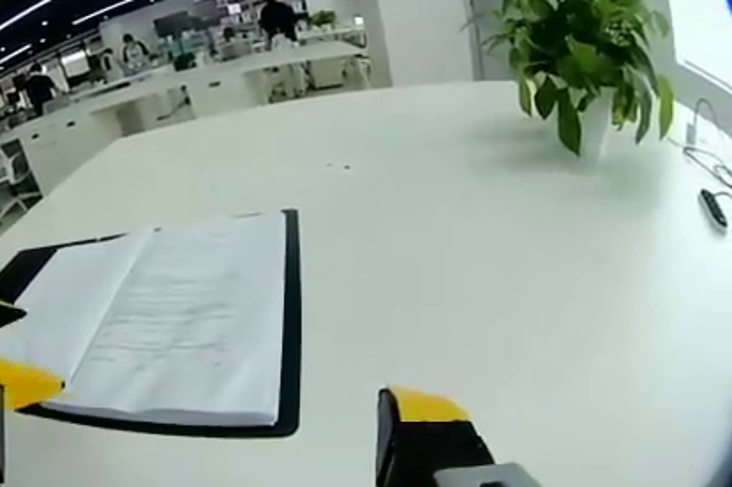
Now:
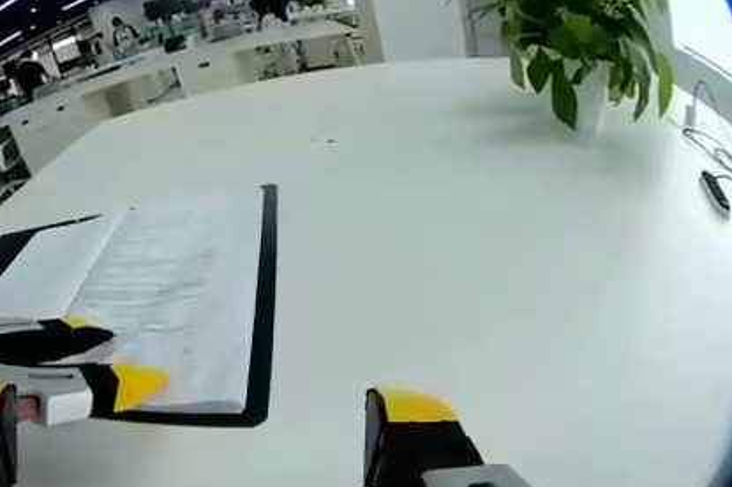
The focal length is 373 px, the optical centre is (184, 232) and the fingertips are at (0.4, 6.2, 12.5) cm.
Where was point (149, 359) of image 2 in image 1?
[180, 374]
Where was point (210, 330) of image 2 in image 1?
[240, 347]
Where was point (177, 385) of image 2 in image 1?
[209, 399]
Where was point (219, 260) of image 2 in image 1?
[245, 280]
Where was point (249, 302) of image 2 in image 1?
[277, 320]
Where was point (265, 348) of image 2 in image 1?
[294, 364]
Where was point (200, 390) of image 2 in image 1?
[231, 404]
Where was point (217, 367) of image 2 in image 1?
[248, 382]
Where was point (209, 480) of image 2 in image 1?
out of view
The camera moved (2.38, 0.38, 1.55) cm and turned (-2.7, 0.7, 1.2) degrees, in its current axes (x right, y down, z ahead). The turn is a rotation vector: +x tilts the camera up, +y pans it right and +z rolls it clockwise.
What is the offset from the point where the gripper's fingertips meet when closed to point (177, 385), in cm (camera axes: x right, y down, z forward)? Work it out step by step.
In image 1: (209, 399)
Lens distortion: too large to triangulate
Estimated depth: about 24.3 cm
Right of the camera: about -0.5 cm
Down from the camera: about 10.6 cm
Offset = (right, down, depth) - fingertips = (-0.5, 10.6, 24.3) - (0.4, 6.2, 12.5) = (-0.9, 4.4, 11.8) cm
If I closed now, would that point be between the fingertips? no
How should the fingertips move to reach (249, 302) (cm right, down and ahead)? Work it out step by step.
In image 1: (277, 320)
Lens distortion: too large to triangulate
Estimated depth: about 29.6 cm
Right of the camera: about 5.3 cm
Down from the camera: about 5.7 cm
Offset = (right, down, depth) - fingertips = (5.3, 5.7, 29.6) - (0.4, 6.2, 12.5) = (4.9, -0.5, 17.1) cm
If I closed now, would that point be between the fingertips? no
